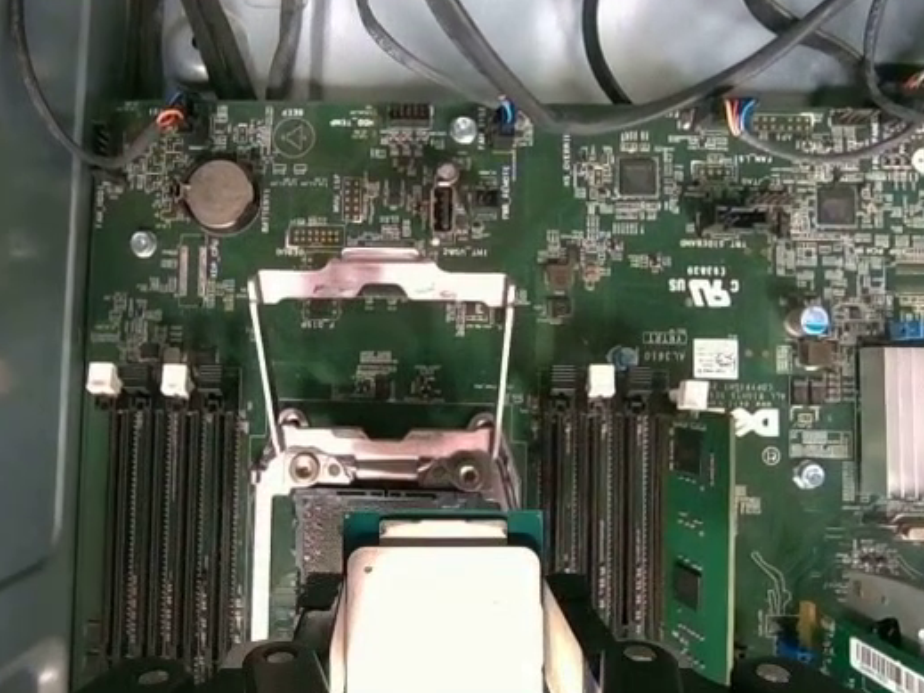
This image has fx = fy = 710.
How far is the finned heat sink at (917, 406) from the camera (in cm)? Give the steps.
True size ≈ 4.1 cm
Edge pixels: (917, 348), (917, 499)
Size in the image = 499 - 348 = 151 px
Depth = focal length · true size / size in the image = 710 · 4.1 / 151 = 19.3 cm
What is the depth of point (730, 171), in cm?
20.7
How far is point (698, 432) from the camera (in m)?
0.180
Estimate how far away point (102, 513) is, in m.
0.204
